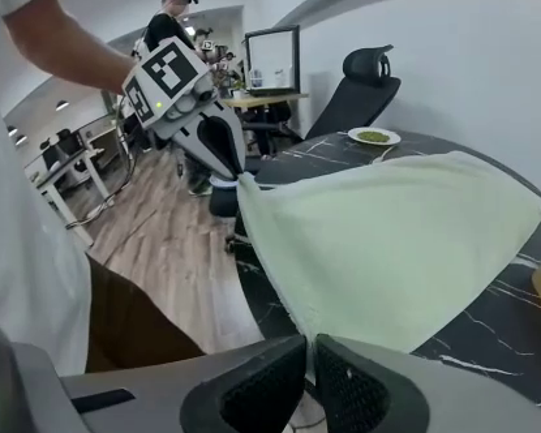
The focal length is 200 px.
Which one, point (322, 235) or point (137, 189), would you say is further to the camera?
point (137, 189)

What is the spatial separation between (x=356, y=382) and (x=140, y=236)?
6.302 feet

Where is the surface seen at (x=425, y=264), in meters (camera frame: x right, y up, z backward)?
(0.173, -0.051, -0.174)

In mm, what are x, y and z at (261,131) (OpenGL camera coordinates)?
(-63, 501, -1138)

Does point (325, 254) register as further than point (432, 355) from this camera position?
Yes

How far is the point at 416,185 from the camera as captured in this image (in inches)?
11.90

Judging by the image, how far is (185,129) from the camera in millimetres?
252

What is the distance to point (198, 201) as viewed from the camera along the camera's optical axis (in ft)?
5.967

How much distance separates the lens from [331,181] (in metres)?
0.336

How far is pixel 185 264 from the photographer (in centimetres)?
124.4

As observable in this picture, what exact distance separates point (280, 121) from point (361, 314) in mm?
2608

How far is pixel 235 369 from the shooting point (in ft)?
0.215

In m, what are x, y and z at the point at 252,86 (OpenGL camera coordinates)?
(-0.167, 0.987, -1.405)

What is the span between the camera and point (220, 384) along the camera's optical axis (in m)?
0.055

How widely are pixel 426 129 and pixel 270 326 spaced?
108.9cm

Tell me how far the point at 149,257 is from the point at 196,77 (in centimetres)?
146.7

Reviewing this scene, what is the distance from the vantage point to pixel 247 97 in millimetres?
1505

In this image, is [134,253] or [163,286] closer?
[163,286]

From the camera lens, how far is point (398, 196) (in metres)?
0.288

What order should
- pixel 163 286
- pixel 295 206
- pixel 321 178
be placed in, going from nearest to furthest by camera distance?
pixel 295 206, pixel 321 178, pixel 163 286

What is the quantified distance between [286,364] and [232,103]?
1.689 m

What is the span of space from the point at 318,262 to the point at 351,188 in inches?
6.69

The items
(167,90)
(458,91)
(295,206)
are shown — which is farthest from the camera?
(458,91)
